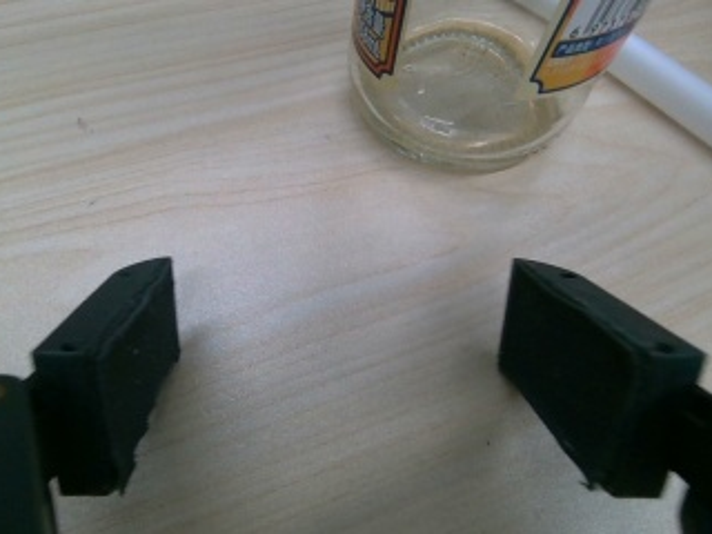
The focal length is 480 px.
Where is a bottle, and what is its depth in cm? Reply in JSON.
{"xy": [475, 72], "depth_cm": 14.5}
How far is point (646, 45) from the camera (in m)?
0.144
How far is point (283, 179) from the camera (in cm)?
12.8
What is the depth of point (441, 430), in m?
0.097
